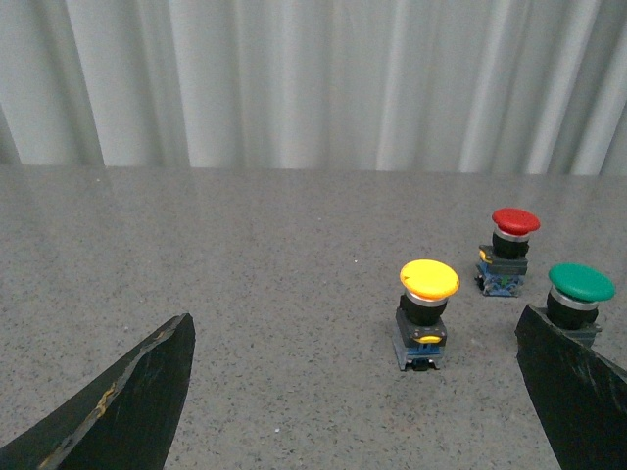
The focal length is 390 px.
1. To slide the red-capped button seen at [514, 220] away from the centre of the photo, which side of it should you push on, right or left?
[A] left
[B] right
[A]
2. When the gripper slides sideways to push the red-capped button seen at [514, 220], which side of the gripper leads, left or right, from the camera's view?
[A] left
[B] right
[B]
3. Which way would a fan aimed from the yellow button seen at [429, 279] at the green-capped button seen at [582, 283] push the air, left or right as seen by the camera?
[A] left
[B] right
[B]
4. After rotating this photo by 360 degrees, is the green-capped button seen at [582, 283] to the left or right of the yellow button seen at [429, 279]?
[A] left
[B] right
[B]
